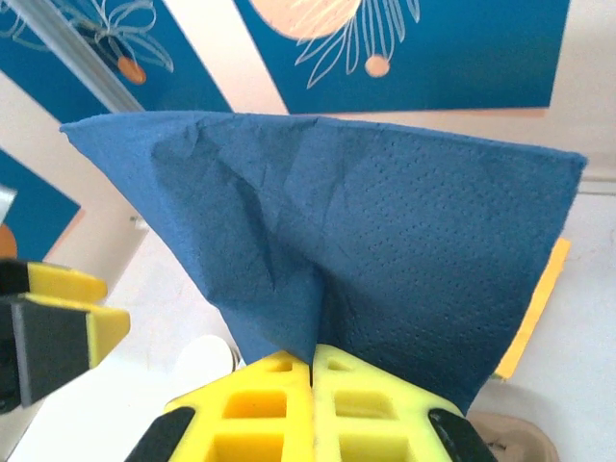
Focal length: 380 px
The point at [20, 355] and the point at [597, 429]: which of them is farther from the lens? It would be the point at [597, 429].
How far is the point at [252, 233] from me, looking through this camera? The camera is 8.3 cm from the point at [252, 233].
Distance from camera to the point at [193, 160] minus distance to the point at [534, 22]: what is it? -35.2 cm.
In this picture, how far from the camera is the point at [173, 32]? Looks like 63.0 cm.
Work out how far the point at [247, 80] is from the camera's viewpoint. Approximately 66.6 cm.
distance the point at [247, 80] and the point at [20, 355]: It's about 57.1 cm.
